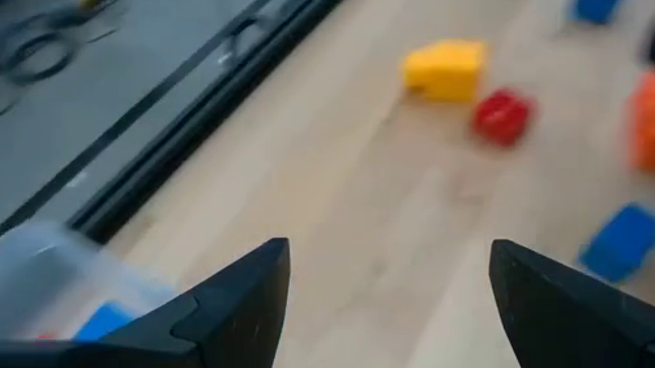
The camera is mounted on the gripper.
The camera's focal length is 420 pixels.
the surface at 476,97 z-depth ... 313 mm
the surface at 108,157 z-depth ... 1552 mm
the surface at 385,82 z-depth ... 341 mm
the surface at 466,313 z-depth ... 226 mm
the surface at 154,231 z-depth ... 288 mm
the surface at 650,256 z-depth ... 229 mm
